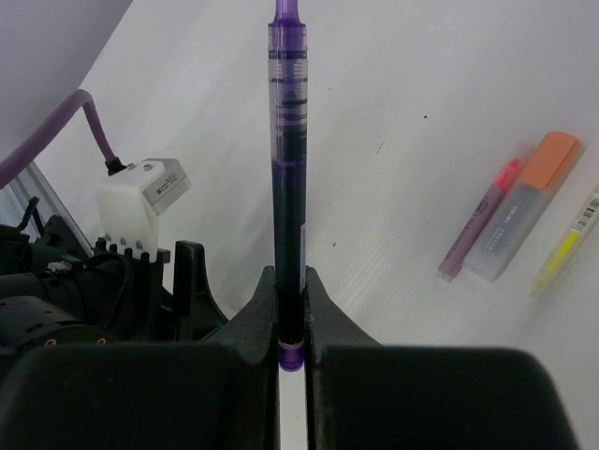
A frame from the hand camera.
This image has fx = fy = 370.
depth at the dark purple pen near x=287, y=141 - 3.6 inches
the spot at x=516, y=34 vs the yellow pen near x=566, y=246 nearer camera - the yellow pen near x=566, y=246
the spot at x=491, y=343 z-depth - 10.1 inches
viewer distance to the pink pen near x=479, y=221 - 10.7 inches
